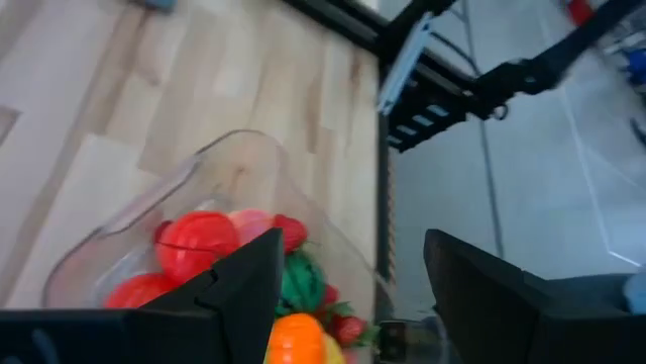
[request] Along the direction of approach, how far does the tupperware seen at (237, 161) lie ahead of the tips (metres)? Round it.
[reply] About 0.24 m
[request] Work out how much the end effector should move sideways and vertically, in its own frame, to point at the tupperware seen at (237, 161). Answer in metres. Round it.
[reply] Left: 0.10 m / down: 0.04 m
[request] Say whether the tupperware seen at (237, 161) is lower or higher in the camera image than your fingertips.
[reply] Higher
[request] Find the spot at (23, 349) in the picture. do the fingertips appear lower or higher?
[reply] Higher
